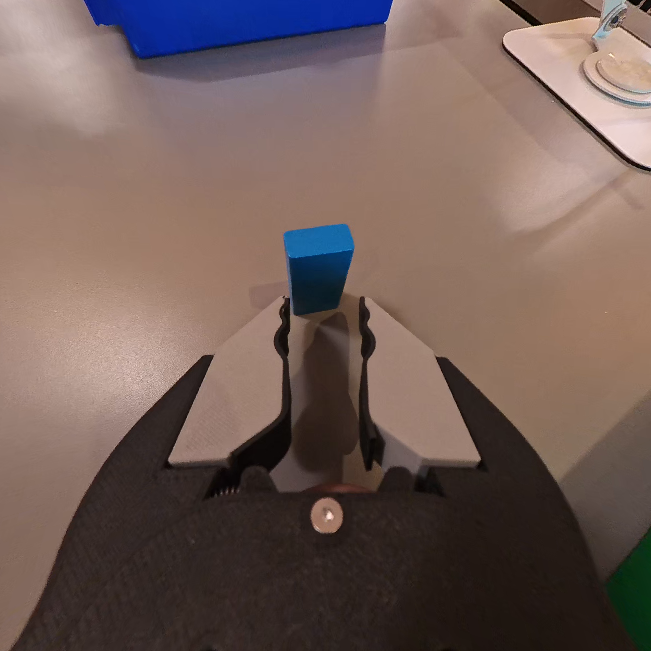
Input: What distance is pixel (539, 264) from the camera at (centimetres)?
Output: ~19.9 centimeters
Input: Check whether the distance from the camera to pixel (491, 53) exceeds 54 centimeters.
Output: no
Input: Which lies at the greater depth: pixel (460, 129) or pixel (380, 301)?
Output: pixel (460, 129)
Input: quick q: pixel (61, 365) under 30 centimeters from the cam?
Output: yes
Input: What's the distance to pixel (541, 323) from the camera position (centimetres)?
Output: ~18.1 centimeters
Input: Estimate depth: pixel (90, 223). Report lengths in centimetres.
Output: ~18.8 centimeters
